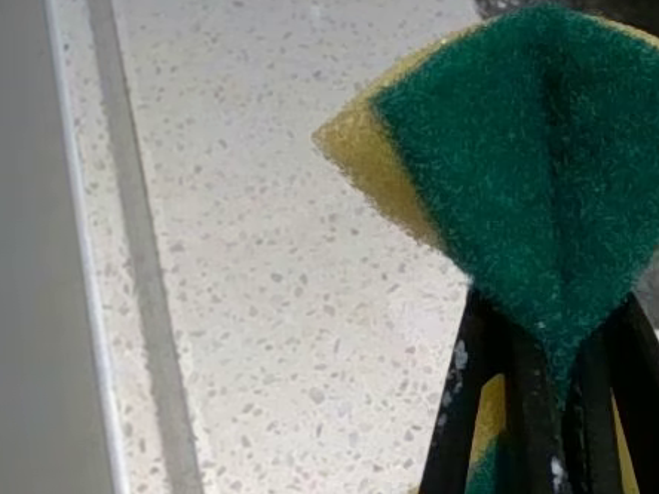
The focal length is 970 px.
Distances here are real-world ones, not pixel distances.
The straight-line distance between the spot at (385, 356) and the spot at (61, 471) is 13.1 cm.
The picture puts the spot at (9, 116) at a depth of 31.5 cm.
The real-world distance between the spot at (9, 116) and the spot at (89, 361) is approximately 7.9 cm.
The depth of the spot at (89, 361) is 30.5 cm.
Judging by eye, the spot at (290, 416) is 34.1 cm from the camera.
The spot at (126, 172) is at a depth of 37.3 cm.
